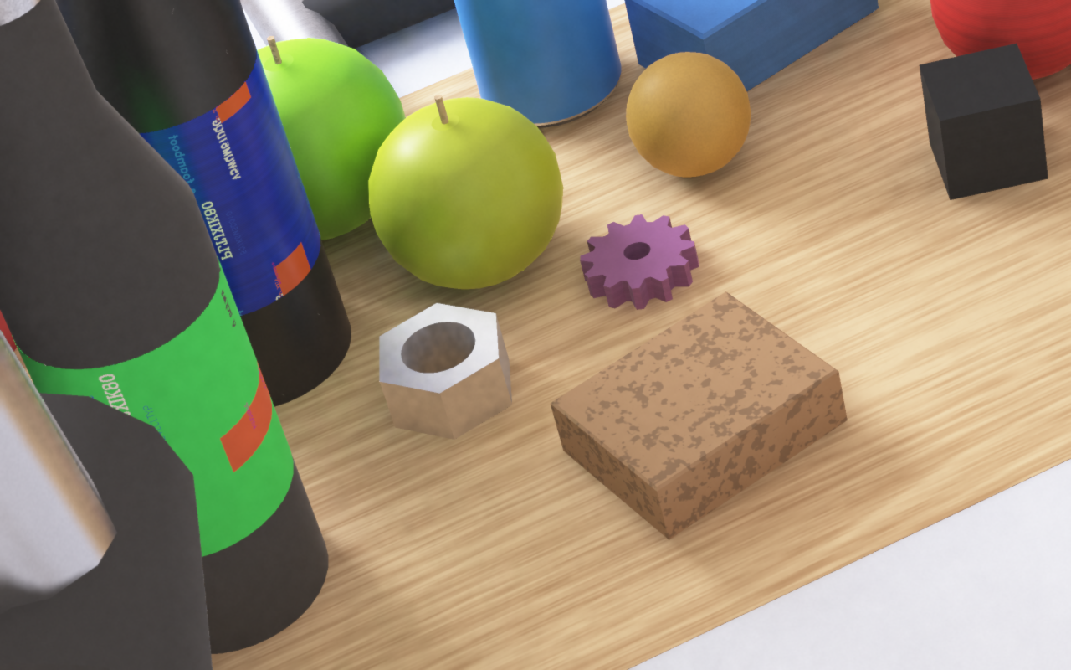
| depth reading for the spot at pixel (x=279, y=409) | 815 mm |
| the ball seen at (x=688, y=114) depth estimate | 833 mm |
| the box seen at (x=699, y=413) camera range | 739 mm |
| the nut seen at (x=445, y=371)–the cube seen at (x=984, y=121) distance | 193 mm |
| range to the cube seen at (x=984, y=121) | 805 mm |
